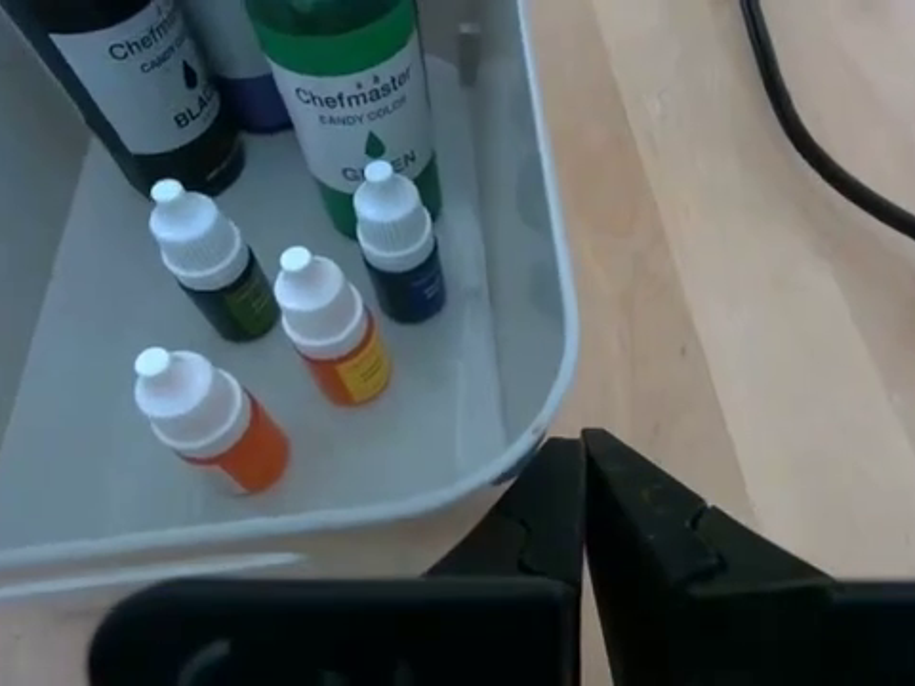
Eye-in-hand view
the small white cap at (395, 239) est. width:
1.6 centimetres
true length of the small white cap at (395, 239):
2.6 centimetres
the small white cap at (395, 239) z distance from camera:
14.7 centimetres
